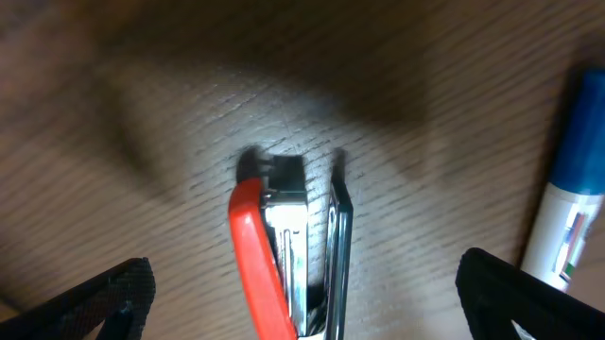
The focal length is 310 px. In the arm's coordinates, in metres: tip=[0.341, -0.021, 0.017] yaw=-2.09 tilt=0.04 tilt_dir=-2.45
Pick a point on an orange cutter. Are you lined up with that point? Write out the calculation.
Orange cutter: pixel (297, 312)
Spot straight below the gripper: (297, 251)
Gap right in the picture ≈ 0.000 m
Gap up in the picture ≈ -0.031 m
Picture right, in the arm's axes = (cos(yaw), sin(yaw)) = (cos(-2.09), sin(-2.09)) = (-0.496, -0.868)
Picture up, in the arm's axes = (-sin(yaw), cos(yaw)) = (0.868, -0.496)
Move = gap right × picture right + gap up × picture up = 0.000 × (-0.496, -0.868) + (-0.031) × (0.868, -0.496) = (-0.027, 0.015) m
Goal = tip + move = (0.341, -0.021) + (-0.027, 0.015) = (0.314, -0.006) m
Distance to move = √((-0.027)² + 0.015²) = 0.031 m
Lined up (within 0.02 m)? 0.031 ≥ 0.02, so no
